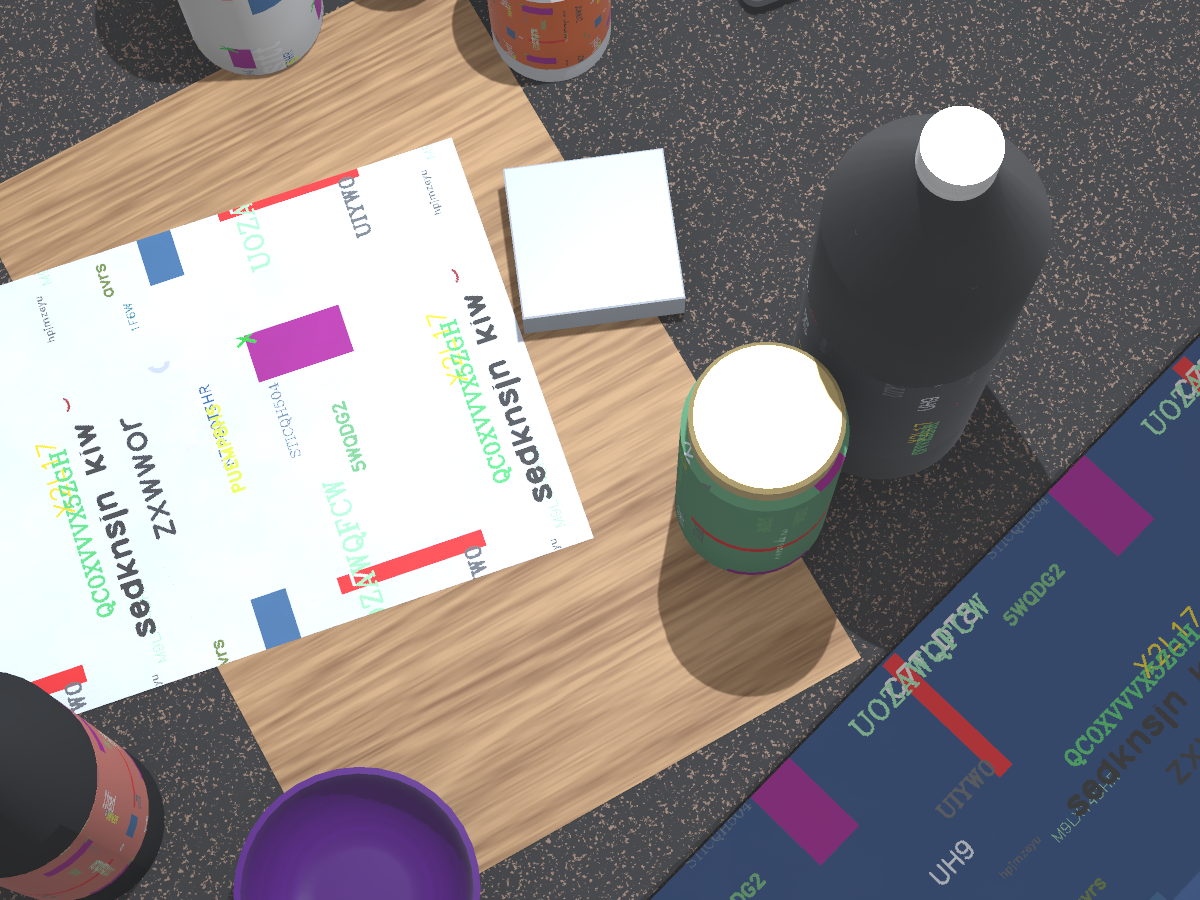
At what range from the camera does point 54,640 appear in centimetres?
117.6

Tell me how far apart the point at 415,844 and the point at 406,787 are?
3.2 cm

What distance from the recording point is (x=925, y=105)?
4.064 feet

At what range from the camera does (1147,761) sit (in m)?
1.961

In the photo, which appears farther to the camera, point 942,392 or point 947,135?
point 942,392

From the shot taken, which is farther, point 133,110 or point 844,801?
point 844,801

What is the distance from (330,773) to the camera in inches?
44.35

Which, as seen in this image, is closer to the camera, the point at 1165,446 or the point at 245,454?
the point at 245,454

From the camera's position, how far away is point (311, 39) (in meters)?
1.239

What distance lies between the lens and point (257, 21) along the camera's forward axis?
1.184 m

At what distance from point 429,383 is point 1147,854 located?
3.123 ft

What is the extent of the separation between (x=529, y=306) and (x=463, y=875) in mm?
263

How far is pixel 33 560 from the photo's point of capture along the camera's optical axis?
1.186 meters

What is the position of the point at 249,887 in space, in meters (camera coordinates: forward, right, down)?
(1.123, -0.154, 0.192)

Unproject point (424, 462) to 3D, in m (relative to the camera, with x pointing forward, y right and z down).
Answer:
(1.195, -0.082, 0.006)

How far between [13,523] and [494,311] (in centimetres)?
24.5

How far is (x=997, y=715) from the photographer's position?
1971 mm
